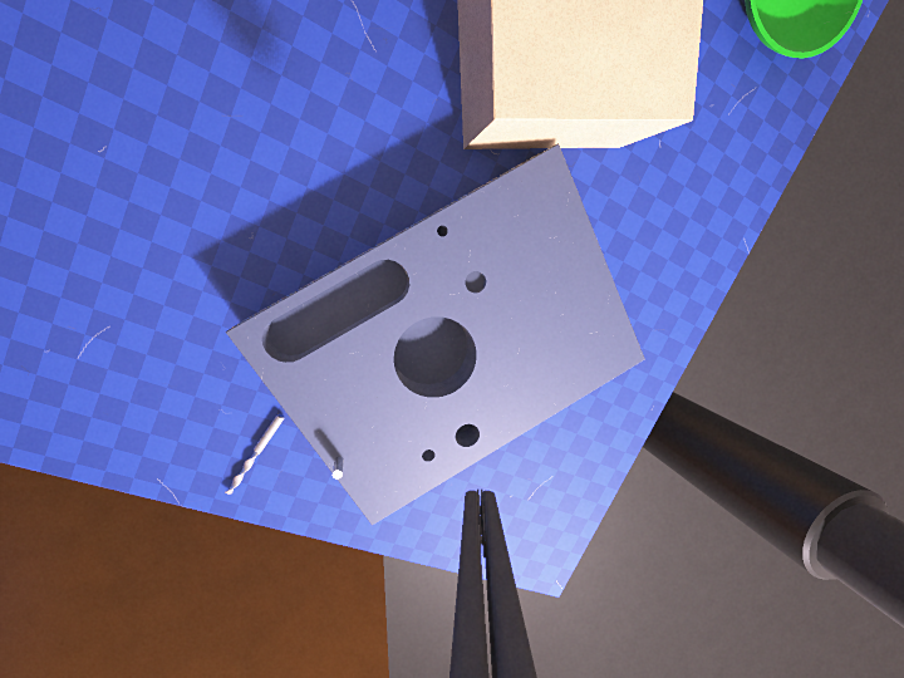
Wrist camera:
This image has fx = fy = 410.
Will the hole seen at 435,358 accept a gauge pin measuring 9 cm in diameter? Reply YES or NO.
NO
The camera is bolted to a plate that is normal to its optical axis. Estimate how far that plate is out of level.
18°
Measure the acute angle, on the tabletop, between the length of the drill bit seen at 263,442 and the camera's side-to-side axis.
54°
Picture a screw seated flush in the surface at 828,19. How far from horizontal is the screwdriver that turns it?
43°
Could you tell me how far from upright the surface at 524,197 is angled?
90°
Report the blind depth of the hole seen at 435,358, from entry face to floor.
2 cm
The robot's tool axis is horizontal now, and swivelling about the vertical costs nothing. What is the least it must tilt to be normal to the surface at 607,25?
90°
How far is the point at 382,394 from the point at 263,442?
8 cm
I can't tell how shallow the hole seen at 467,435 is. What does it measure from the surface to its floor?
2 cm
